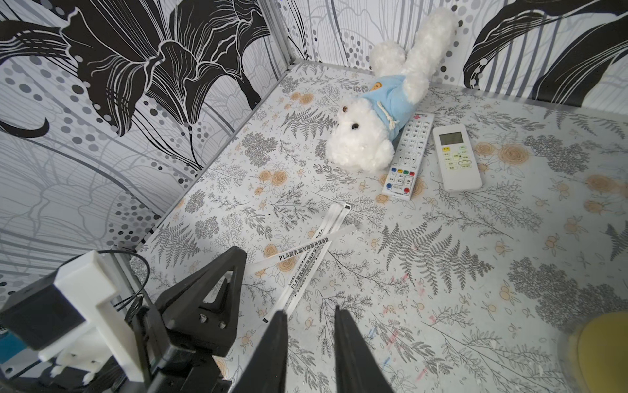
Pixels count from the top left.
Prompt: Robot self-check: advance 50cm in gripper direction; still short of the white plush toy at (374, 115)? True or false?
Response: False

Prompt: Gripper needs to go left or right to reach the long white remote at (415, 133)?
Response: Right

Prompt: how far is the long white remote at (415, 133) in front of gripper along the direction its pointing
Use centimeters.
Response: 37.0cm

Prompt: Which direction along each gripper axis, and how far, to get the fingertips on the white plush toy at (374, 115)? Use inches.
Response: Right: 4.2in, up: 1.4in and forward: 13.4in

